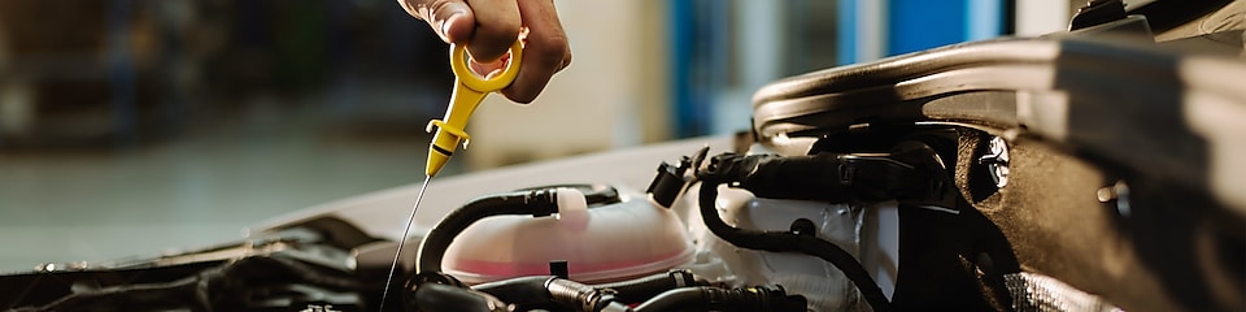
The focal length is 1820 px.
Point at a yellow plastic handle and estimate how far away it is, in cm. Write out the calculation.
Location: (465, 103)
Endpoints: (425, 172), (515, 40)
Size in pixels = √((515 − 425)² + (172 − 40)²) = 160 px
Physical size ≈ 11.3 cm
Depth = focal length × physical size / size in pixels = 1820 × 11.3 / 160 = 128.5 cm
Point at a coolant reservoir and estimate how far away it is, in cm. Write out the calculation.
Location: (574, 241)
Endpoints: (447, 254), (683, 230)
Size in pixels = √((683 − 447)² + (254 − 230)²) = 237 px
Physical size ≈ 17.3 cm
Depth = focal length × physical size / size in pixels = 1820 × 17.3 / 237 = 132.9 cm
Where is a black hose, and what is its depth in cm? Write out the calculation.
Location: (479, 213)
Endpoints: (419, 248), (553, 190)
Size in pixels = √((553 − 419)² + (248 − 190)²) = 146 px
Physical size ≈ 10.7 cm
Depth = focal length × physical size / size in pixels = 1820 × 10.7 / 146 = 133.4 cm
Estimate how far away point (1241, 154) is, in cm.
89.8
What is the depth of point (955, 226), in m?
1.212
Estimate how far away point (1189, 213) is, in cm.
93.9
